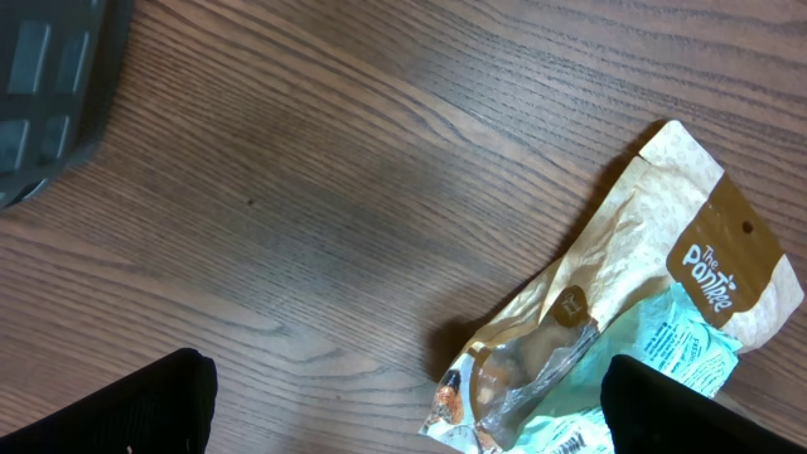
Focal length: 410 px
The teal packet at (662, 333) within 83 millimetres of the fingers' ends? nope
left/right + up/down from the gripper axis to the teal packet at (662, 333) 127 millimetres right; 61 millimetres down
